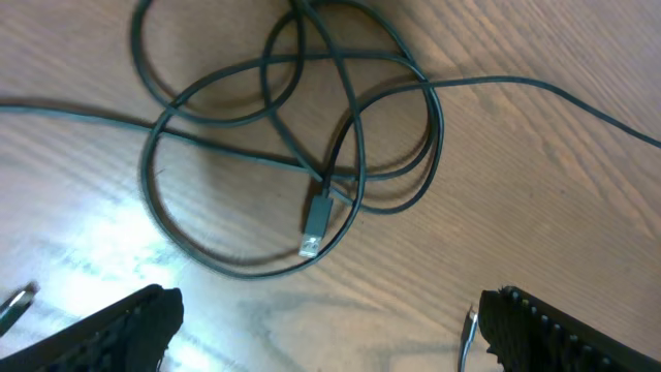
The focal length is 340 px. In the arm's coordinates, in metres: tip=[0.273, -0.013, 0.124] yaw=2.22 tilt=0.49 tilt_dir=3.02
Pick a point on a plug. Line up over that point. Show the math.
Plug: at (322, 202)
Spot straight below the gripper: (260, 215)
Gap right in the image ≈ 0.040 m
Gap up in the image ≈ 0.008 m
Image right, in the arm's axes = (cos(yaw), sin(yaw)) = (cos(2.22), sin(2.22)) = (-0.605, 0.797)
Image up, in the arm's axes = (-sin(yaw), cos(yaw)) = (-0.797, -0.605)
Move = gap right × image right + gap up × image up = 0.040 × (-0.605, 0.797) + 0.008 × (-0.797, -0.605) = (-0.031, 0.027) m
Target = tip + move = (0.273, -0.013) + (-0.031, 0.027) = (0.242, 0.014) m
Length of the move = √((-0.031)² + 0.027²) = 0.041 m
Lined up before the move (within 0.02 m)? 0.041 ≥ 0.02, so no
